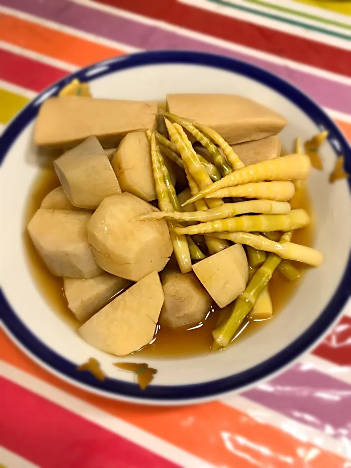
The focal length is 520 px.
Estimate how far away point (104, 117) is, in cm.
31.3
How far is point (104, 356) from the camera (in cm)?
27.9
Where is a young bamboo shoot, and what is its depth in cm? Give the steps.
Position in the image: (251, 224)
Endpoints: (175, 230), (308, 219)
Apparent size = sqrt((308 - 175)**2 + (230 - 219)**2) = 133 px
Physical size ~ 7.5 cm
Depth = focal length * physical size / apparent size = 520 * 7.5 / 133 = 29.3 cm
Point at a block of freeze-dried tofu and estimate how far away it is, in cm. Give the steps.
Position in the image: (90, 120)
Endpoints: (36, 125), (156, 113)
Apparent size = sqrt((156 - 36)**2 + (125 - 113)**2) = 121 px
Physical size ~ 7.2 cm
Depth = focal length * physical size / apparent size = 520 * 7.2 / 121 = 30.9 cm
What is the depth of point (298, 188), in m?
0.32
